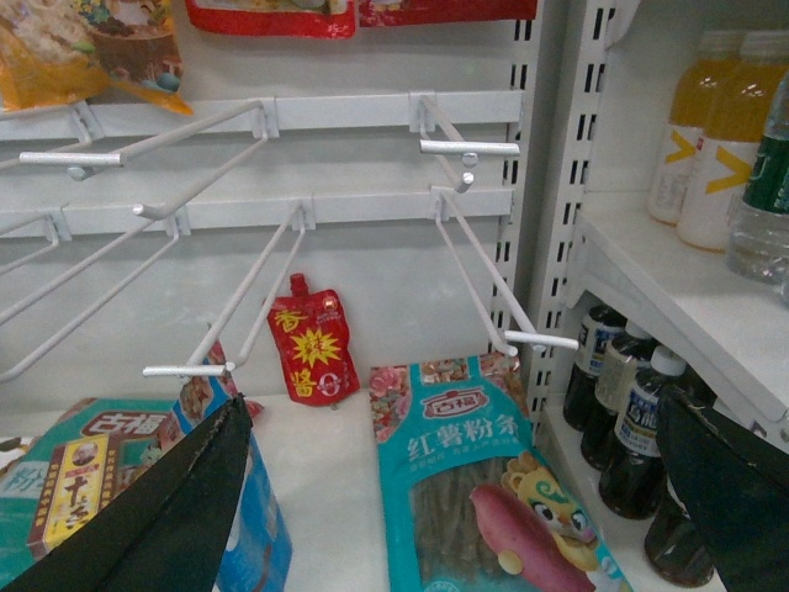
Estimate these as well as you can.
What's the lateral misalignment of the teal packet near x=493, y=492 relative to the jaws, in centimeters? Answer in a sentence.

The sideways correction needed to align the end effector with the teal packet near x=493, y=492 is 8 cm right.

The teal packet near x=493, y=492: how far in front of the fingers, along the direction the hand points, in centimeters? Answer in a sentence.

The along-axis distance from the fingertips to the teal packet near x=493, y=492 works out to 24 cm.

